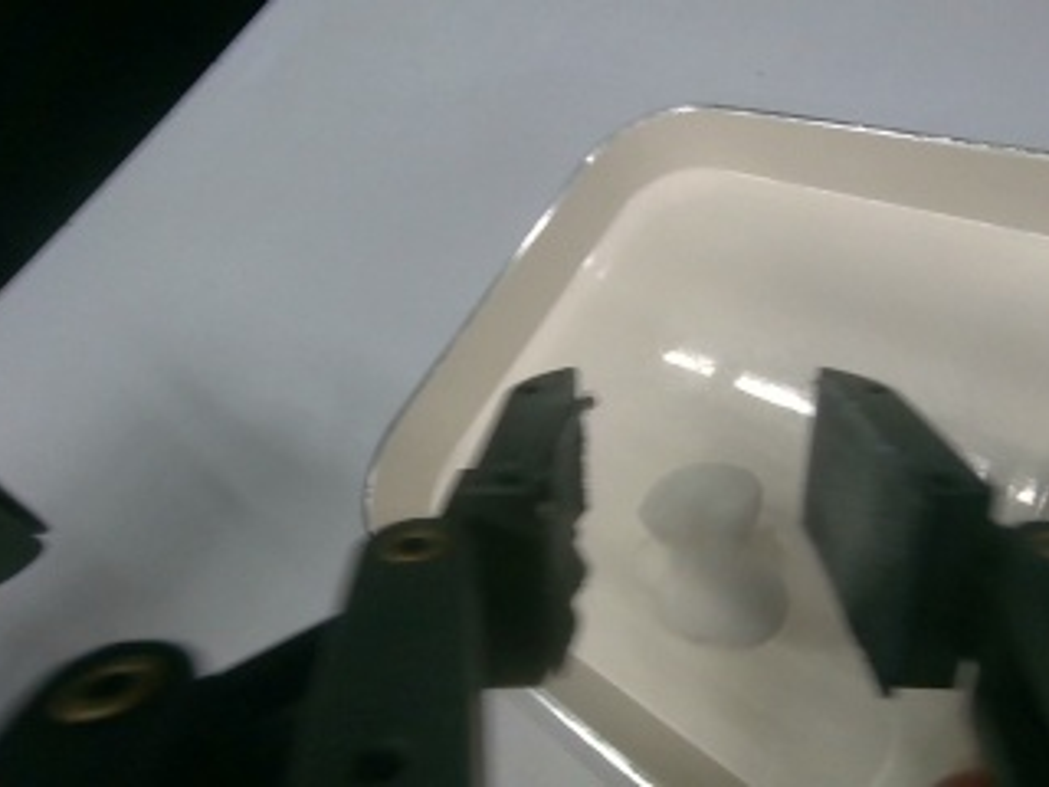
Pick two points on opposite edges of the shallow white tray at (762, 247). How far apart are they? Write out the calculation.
True size ≈ 15.1 cm
Edge pixels: (599, 744), (927, 139)
Apparent size = √((927 − 599)² + (744 − 139)²) = 688 px
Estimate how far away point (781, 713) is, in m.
0.136
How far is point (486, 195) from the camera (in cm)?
25.3
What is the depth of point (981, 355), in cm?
15.4
